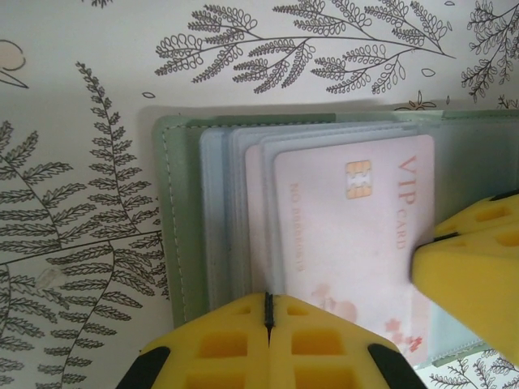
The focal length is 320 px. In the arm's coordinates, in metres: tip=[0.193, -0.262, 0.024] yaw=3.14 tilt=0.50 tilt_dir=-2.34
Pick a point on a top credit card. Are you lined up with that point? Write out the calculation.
Top credit card: pixel (349, 243)
Going straight down, the gripper lands at: (254, 294)
Error right in the image ≈ 0.027 m
Error up in the image ≈ 0.018 m
Image right, in the arm's axes = (cos(yaw), sin(yaw)) = (cos(3.14), sin(3.14)) = (-1.000, 0.002)
Image up, in the arm's axes = (-sin(yaw), cos(yaw)) = (-0.002, -1.000)
Move = error right × image right + error up × image up = 0.027 × (-1.000, 0.002) + 0.018 × (-0.002, -1.000) = (-0.027, -0.018) m
New position = tip + move = (0.193, -0.262) + (-0.027, -0.018) = (0.166, -0.280) m
Length of the move = √((-0.027)² + (-0.018)²) = 0.032 m
Lined up (within 0.02 m)? 0.032 ≥ 0.02, so no
